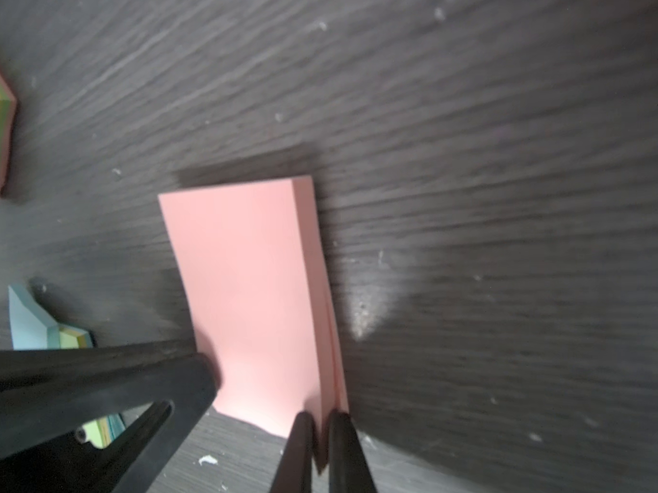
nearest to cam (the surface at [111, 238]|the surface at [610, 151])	The surface at [610, 151]
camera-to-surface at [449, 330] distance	3.0 in
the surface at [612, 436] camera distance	2.6 in
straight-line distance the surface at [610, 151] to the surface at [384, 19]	1.8 in
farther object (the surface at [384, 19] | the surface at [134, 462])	The surface at [134, 462]
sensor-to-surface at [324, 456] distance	3.6 in
